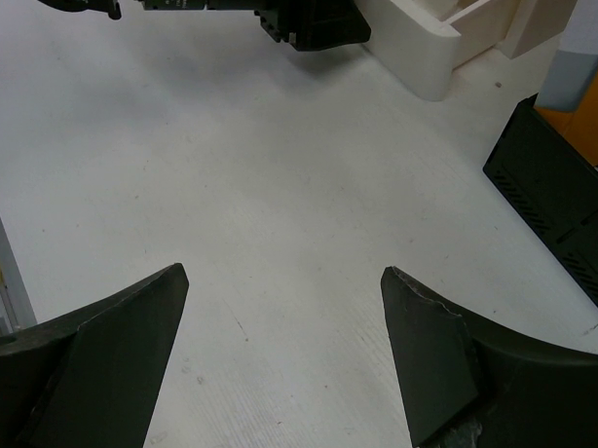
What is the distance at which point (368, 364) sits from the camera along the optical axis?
284 mm

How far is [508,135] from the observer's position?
0.915 ft

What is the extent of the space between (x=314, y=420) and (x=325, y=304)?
8.6 centimetres

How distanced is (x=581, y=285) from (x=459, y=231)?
0.094m

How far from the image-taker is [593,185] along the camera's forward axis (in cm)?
22.8

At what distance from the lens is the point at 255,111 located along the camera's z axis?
1.302 ft

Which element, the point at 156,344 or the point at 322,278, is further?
the point at 322,278

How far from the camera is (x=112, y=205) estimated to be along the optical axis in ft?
1.241

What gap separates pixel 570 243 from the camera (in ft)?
0.886

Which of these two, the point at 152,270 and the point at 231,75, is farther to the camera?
the point at 231,75

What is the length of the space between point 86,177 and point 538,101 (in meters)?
0.408

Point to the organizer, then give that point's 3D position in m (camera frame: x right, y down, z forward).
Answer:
(561, 199), at (0.179, -0.017, 0.258)

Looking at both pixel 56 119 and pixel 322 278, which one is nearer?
pixel 322 278

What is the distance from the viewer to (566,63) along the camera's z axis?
217 mm

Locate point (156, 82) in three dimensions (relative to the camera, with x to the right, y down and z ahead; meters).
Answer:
(-0.163, -0.161, 0.437)

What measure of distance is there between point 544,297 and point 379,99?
0.748 feet

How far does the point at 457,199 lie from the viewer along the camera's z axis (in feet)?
1.067

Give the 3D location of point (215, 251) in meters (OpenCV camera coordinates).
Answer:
(-0.075, 0.025, 0.341)
